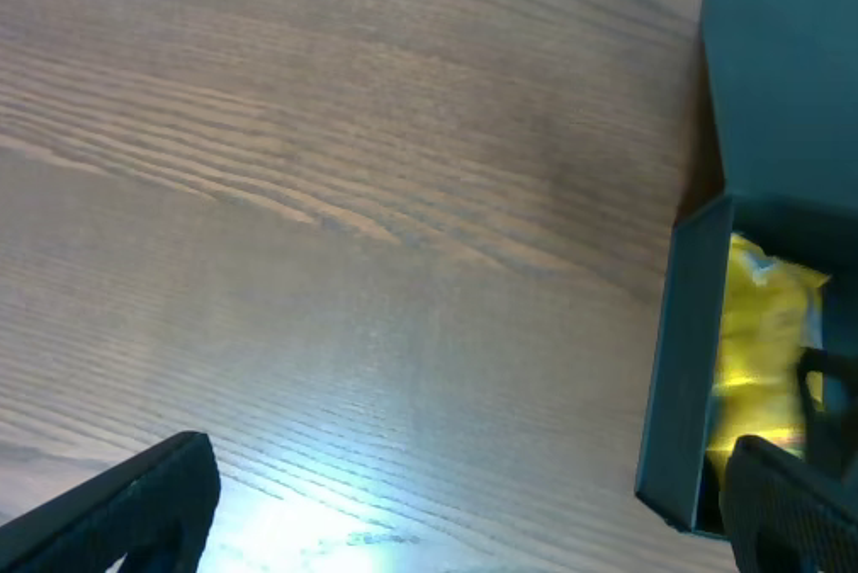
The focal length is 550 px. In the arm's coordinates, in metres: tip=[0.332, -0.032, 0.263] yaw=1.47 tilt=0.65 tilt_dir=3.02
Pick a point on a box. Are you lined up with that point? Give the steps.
Box: at (846, 172)
Where the gripper would land, going straight down: (455, 399)
Error right in the picture ≈ 0.228 m
Error up in the picture ≈ 0.134 m
Picture right, in the arm's axes = (cos(yaw), sin(yaw)) = (cos(1.47), sin(1.47)) = (0.101, 0.995)
Picture up, in the arm's axes = (-sin(yaw), cos(yaw)) = (-0.995, 0.101)
Move = error right · picture right + error up · picture up = 0.228 · (0.101, 0.995) + 0.134 · (-0.995, 0.101) = (-0.110, 0.240) m
New position = tip + move = (0.332, -0.032) + (-0.110, 0.240) = (0.222, 0.208) m
Length of the move = √((-0.110)² + 0.240²) = 0.264 m
Lined up (within 0.02 m)? 0.264 ≥ 0.02, so no
